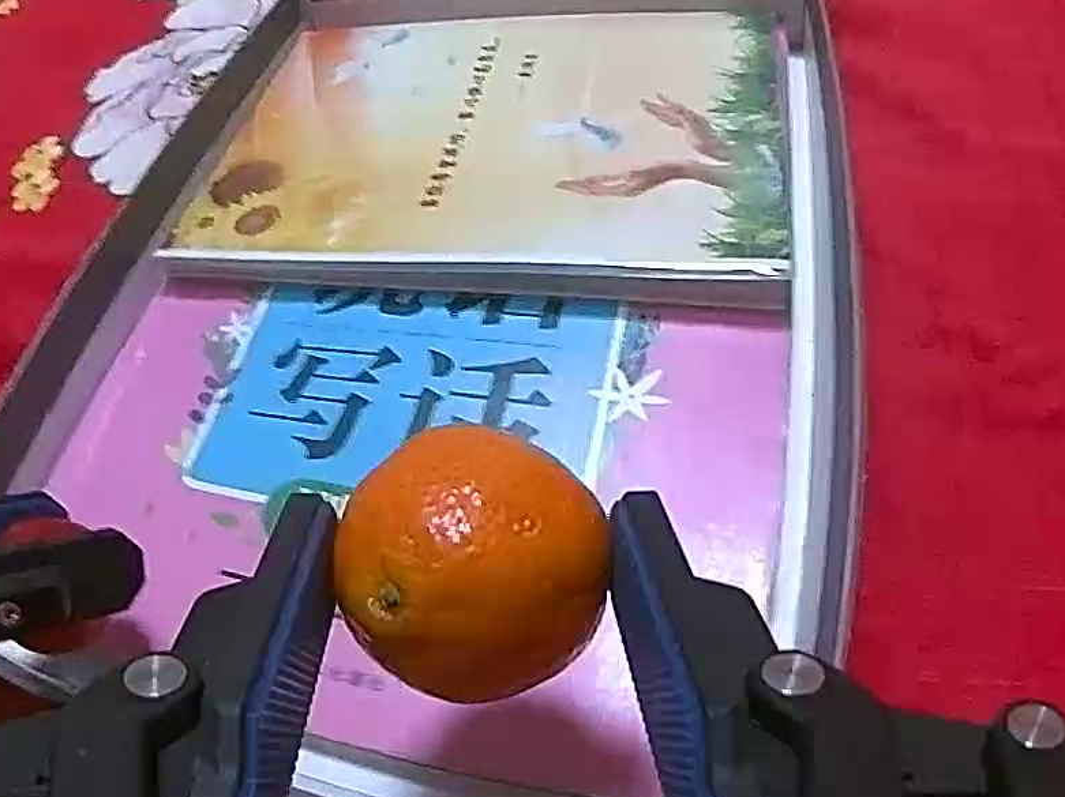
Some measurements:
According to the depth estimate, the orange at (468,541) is 10.5 cm from the camera.
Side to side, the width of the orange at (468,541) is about 3.9 cm.
